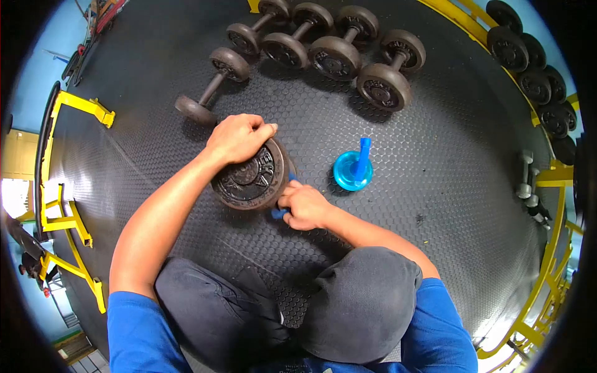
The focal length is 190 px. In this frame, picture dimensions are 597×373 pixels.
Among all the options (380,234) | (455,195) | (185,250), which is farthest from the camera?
(185,250)

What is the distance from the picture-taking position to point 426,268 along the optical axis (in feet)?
0.845

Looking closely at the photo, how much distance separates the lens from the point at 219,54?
1.358ft

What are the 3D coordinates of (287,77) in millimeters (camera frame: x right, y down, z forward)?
(-30, -323, 535)

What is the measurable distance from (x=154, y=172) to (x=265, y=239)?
1.602 feet

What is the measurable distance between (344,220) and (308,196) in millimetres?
86

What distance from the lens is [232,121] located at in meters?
0.282

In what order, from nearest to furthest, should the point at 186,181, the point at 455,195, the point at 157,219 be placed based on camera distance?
the point at 157,219 → the point at 186,181 → the point at 455,195

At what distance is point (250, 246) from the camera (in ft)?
1.715

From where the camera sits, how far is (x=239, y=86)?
552mm

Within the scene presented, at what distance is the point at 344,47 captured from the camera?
0.371m

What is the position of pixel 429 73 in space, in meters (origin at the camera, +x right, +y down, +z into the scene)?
(0.474, -0.387, 0.485)

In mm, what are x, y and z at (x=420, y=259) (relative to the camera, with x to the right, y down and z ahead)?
(225, 142, 275)

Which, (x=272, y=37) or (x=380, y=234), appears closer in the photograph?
(x=380, y=234)

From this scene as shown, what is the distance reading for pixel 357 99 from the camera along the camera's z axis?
1.682 ft

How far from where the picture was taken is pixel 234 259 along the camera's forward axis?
52.8cm

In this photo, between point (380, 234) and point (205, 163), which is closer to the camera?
point (205, 163)

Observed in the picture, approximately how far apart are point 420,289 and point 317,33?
0.718m

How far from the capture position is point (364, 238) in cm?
32.7

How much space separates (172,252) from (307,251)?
1.631ft

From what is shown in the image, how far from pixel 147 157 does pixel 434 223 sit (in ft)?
3.431

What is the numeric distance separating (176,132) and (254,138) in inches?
18.99

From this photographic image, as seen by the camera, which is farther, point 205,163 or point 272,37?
point 272,37
